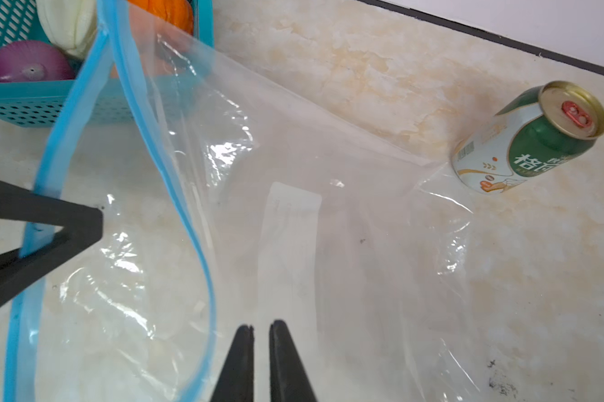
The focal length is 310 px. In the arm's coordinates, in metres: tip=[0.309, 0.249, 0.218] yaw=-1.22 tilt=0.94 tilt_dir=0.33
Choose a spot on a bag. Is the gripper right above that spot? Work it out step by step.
Bag: at (322, 234)
Spot straight below the gripper: (251, 333)
Gap right in the image ≈ 0.073 m
Gap up in the image ≈ 0.086 m
Image right, in the arm's axes = (cos(yaw), sin(yaw)) = (cos(-1.22), sin(-1.22)) = (0.344, -0.939)
Image up, in the arm's axes = (-sin(yaw), cos(yaw)) = (0.939, 0.344)
Move = gap right * image right + gap up * image up = 0.073 * (0.344, -0.939) + 0.086 * (0.939, 0.344) = (0.106, -0.039) m
New position = tip + move = (0.309, 0.249) + (0.106, -0.039) = (0.415, 0.210) m
Length of the move = sqrt(0.106^2 + (-0.039)^2) = 0.113 m
Lined up (within 0.02 m)? 0.113 >= 0.02, so no
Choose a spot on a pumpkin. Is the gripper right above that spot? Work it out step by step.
Pumpkin: at (156, 0)
Spot straight below the gripper: (251, 333)
Gap right in the image ≈ -0.103 m
Gap up in the image ≈ 0.294 m
Image right, in the arm's axes = (cos(yaw), sin(yaw)) = (cos(-1.22), sin(-1.22)) = (0.344, -0.939)
Image up, in the arm's axes = (-sin(yaw), cos(yaw)) = (0.939, 0.344)
Move = gap right * image right + gap up * image up = -0.103 * (0.344, -0.939) + 0.294 * (0.939, 0.344) = (0.241, 0.198) m
New position = tip + move = (0.309, 0.249) + (0.241, 0.198) = (0.550, 0.447) m
Length of the move = sqrt(0.241^2 + 0.198^2) = 0.312 m
Lined up (within 0.02 m)? 0.312 >= 0.02, so no
